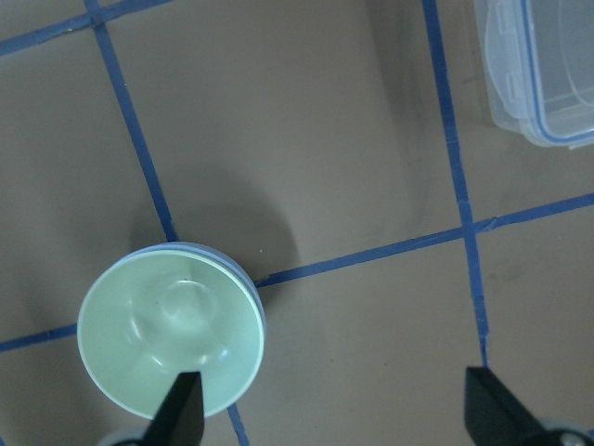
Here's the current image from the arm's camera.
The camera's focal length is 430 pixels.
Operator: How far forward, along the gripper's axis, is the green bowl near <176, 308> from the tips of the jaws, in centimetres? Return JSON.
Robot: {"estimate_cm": 21.0}
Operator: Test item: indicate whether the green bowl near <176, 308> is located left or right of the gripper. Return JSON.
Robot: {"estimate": "left"}
